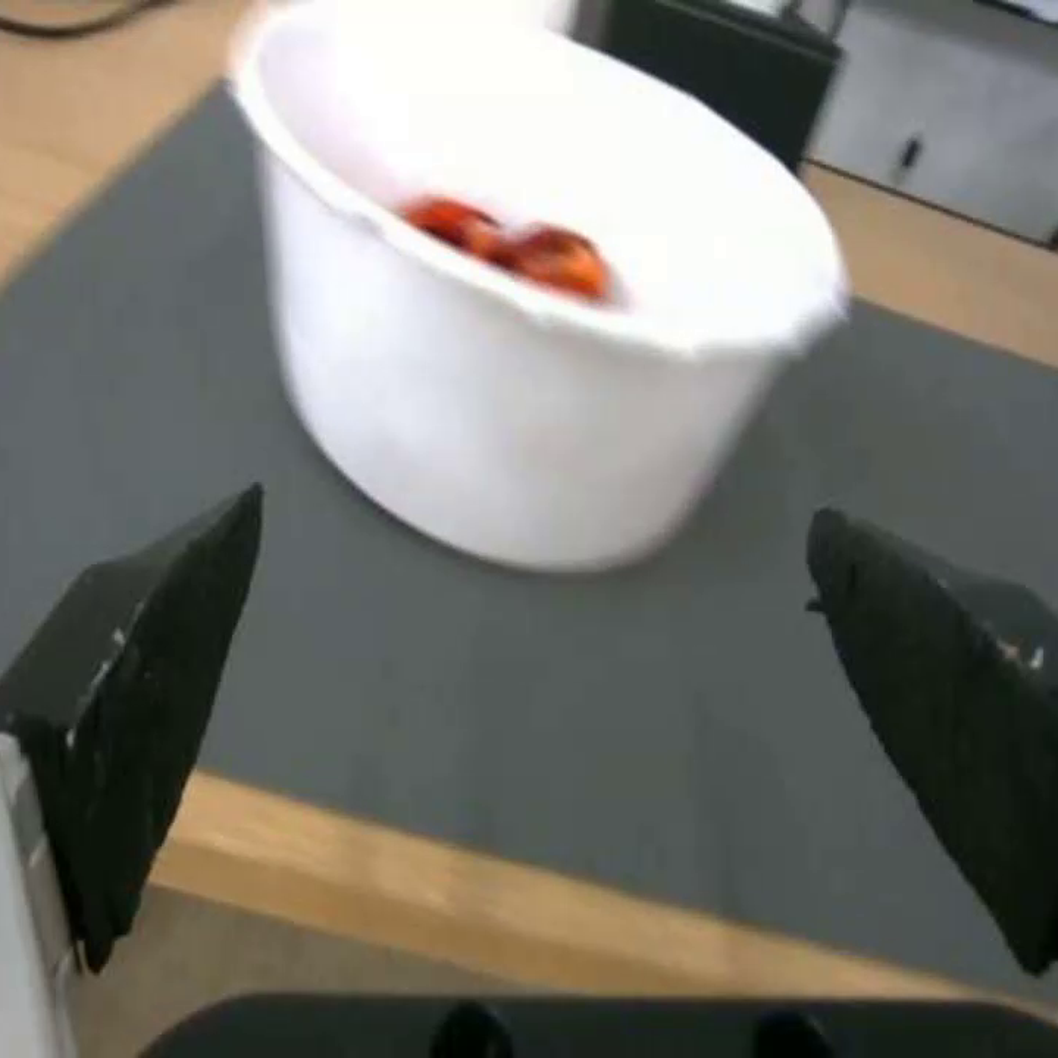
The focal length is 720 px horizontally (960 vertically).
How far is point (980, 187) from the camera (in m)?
2.512
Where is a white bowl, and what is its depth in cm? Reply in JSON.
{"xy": [545, 431], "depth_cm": 21.3}
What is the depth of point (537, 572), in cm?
26.2
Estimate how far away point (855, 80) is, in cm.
240.6
